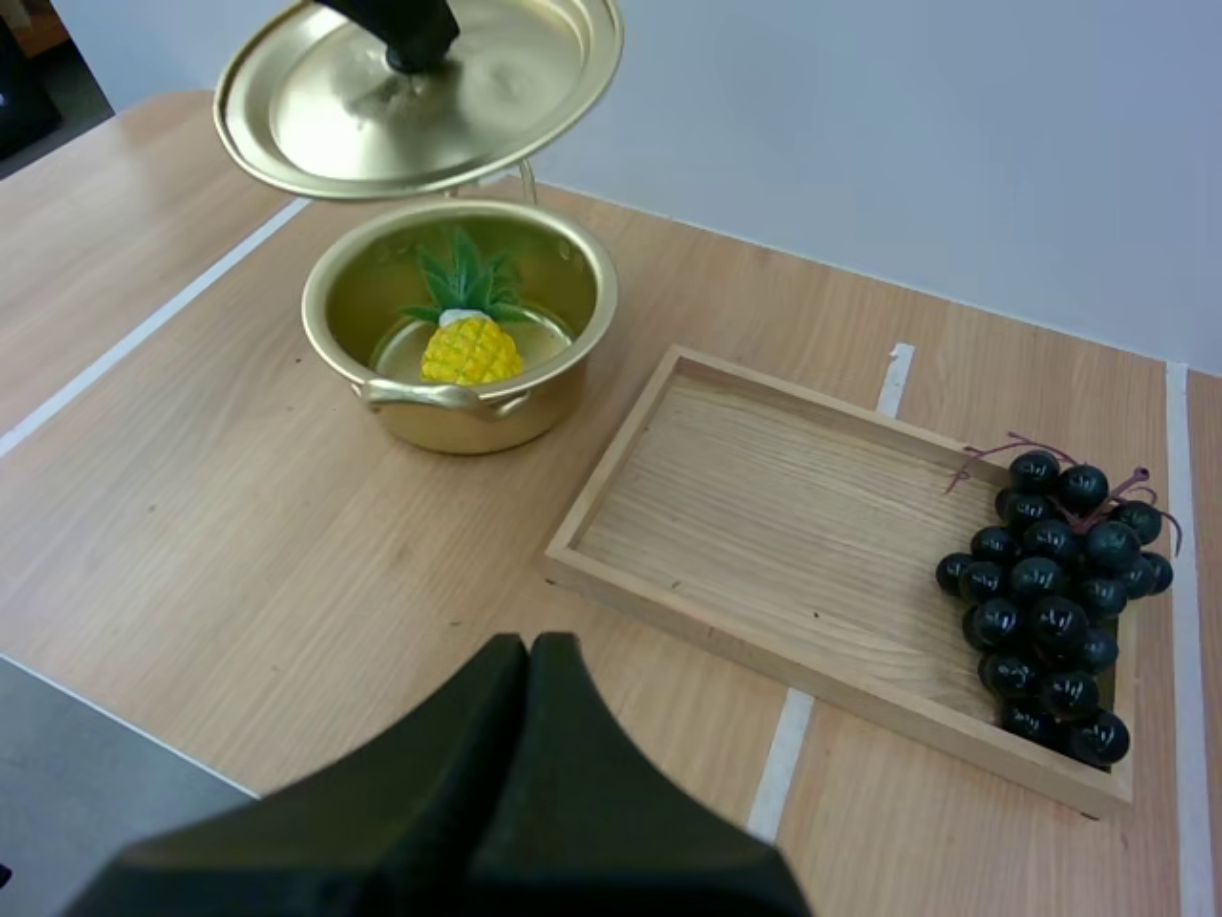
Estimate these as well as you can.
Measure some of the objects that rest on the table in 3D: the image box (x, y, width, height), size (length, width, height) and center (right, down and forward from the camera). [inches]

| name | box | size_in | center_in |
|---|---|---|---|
| gold metal pot | [302, 199, 315, 256] | [6.4, 6.2, 3.6] | [-3.1, -2.9, 16.2] |

